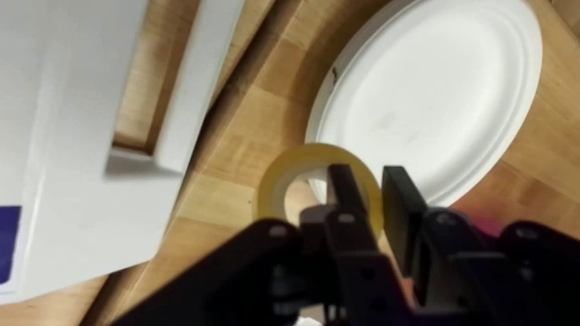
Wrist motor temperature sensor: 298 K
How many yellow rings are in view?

One

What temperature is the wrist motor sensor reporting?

The wrist motor sensor reports 298 K.

Could you estimate how far the table near <236, 168> is from the camera, in mm?

244 mm

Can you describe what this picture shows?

A dark gripper is at a yellowish ring that looks like a roll of tape, above a wooden surface with a white oval plate and a large pale object with a rectangular opening.

how far away is the point near <432, 89> from the camera in this shot
Use mm.

266 mm

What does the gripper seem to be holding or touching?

A yellowish ring, like a tape roll

What's the distance from my viewpoint to pixel <536, 213>, in mm?

458 mm

